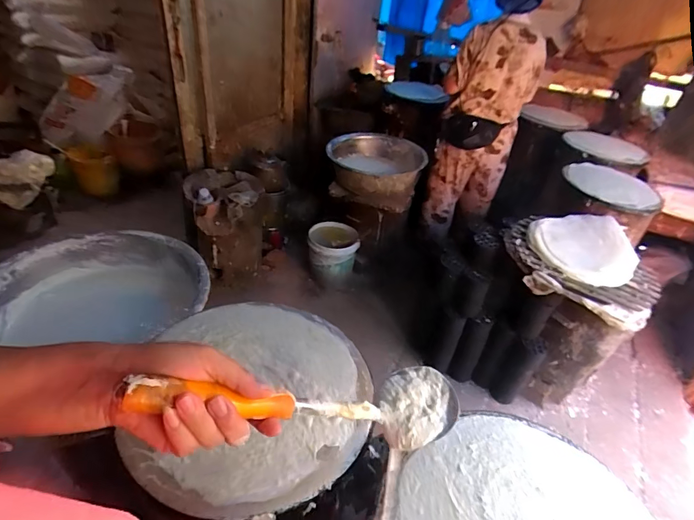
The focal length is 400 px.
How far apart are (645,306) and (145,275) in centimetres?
154.7

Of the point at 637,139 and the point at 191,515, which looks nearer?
the point at 191,515

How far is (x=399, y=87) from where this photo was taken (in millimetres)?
2334

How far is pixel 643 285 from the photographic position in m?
1.353

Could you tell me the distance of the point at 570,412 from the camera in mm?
1659

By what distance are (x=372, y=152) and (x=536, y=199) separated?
945 millimetres

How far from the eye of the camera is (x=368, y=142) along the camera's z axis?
86.74 inches

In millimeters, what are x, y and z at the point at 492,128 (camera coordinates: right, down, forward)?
(679, -613, 1851)

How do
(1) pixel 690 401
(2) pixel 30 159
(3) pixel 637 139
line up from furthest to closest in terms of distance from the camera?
(3) pixel 637 139 > (2) pixel 30 159 > (1) pixel 690 401

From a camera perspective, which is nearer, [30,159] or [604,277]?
[604,277]

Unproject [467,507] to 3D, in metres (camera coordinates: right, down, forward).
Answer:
(0.151, 0.310, 0.495)

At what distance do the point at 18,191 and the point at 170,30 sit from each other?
1.259 meters

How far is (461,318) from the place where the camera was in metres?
1.520

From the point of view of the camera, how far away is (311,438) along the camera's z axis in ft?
1.842

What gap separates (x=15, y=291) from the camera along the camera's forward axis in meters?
0.971

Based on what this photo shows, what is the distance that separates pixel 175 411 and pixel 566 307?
1.386 metres

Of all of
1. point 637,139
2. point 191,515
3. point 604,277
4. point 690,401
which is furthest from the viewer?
point 637,139

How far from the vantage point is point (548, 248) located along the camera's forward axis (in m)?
1.380

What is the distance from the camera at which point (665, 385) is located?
181.6 cm

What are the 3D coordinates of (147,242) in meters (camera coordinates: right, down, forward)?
(-0.574, -0.050, 1.143)

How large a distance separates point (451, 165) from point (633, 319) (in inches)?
42.35

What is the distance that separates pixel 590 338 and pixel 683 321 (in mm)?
1114

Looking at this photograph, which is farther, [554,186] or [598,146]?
[554,186]
